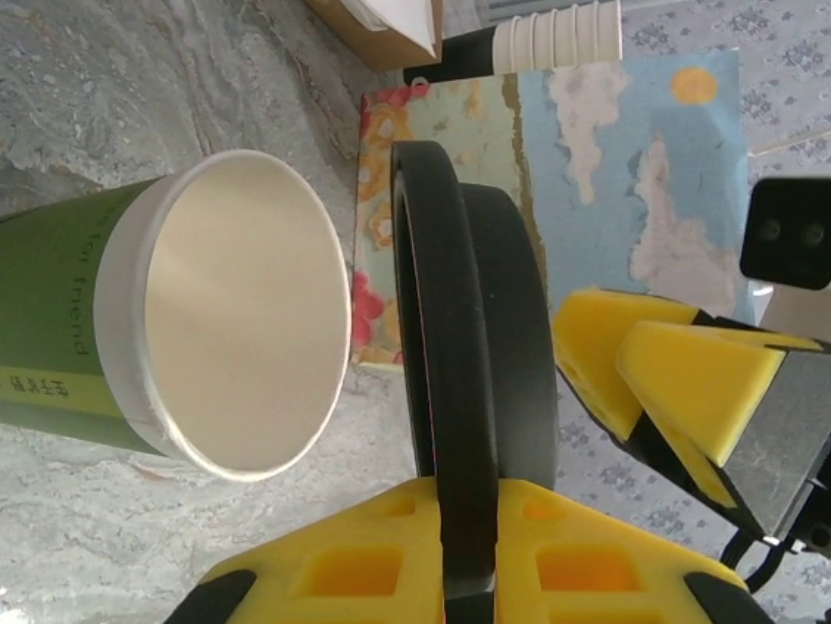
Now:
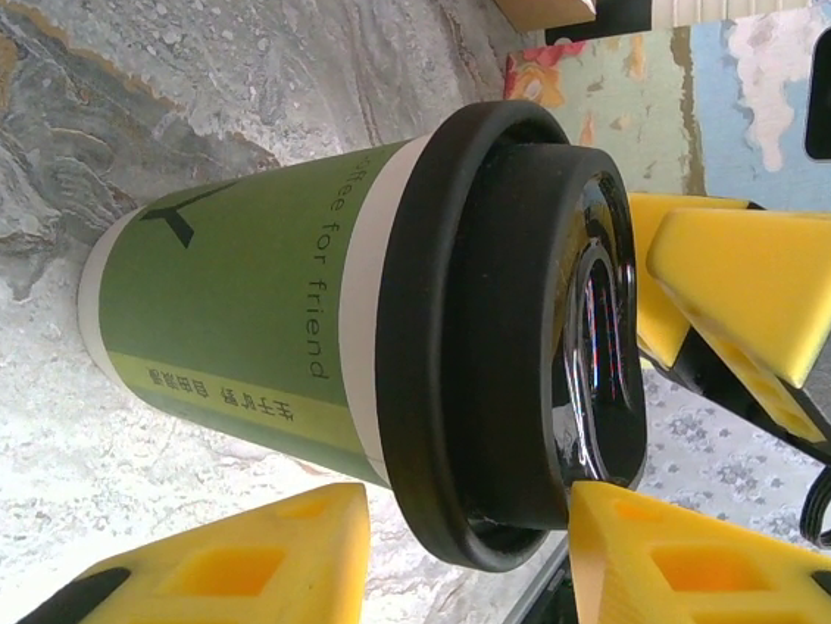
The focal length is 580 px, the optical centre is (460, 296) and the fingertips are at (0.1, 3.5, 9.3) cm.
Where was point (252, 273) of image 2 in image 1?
[31, 282]
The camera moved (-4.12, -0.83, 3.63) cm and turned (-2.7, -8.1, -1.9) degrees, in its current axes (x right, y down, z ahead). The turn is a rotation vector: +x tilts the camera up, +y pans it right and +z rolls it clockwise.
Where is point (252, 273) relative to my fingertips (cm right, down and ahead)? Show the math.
In image 1: (31, 282)
Lens distortion: small
With the camera's turn undone = (31, 282) rotated by (2.7, 8.1, 1.9) degrees = (147, 245)
Disparity in x = 147 - 252 = -105 px
Pixels from centre = 147 - 460 = -313 px
Depth = (focal length · move right - pixels from centre · move ahead) / disparity = (580 · (-4.12) - (-313) · 3.63) / (-105) = (-2389.6 - (-1136.19)) / (-105) = -1253.41 / (-105) = 11.9 cm
Right of the camera = (x - centre x) · depth / focal length = (252 - 460) · 11.9 / 580 = -4.3 cm
Down from the camera = (y - centre y) · depth / focal length = (273 - 296) · 11.9 / 580 = -0.5 cm
From the fingertips = (right, down, depth) - fingertips = (-4.3, -0.5, 11.9) - (0.1, 3.5, 9.3) = (-4.4, -4.0, 2.6) cm
If I closed now, would that point be between the fingertips? no
